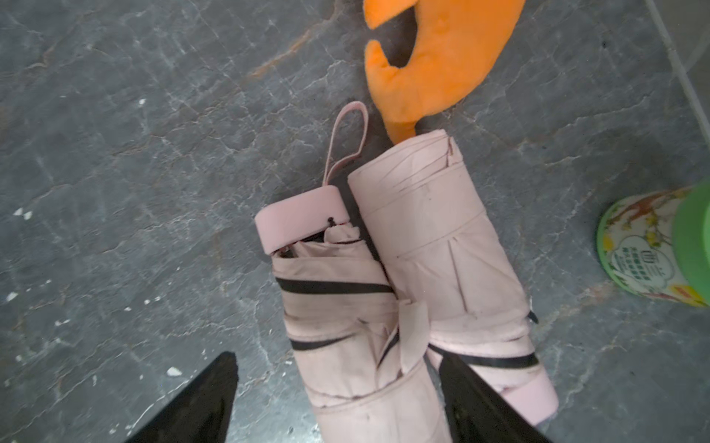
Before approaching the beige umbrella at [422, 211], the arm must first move 36 mm to the right and 36 mm up.
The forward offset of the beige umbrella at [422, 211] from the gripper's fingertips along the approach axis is 55 mm.
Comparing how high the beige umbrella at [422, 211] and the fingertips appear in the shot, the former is higher.
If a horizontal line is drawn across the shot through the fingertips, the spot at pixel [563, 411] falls below it.
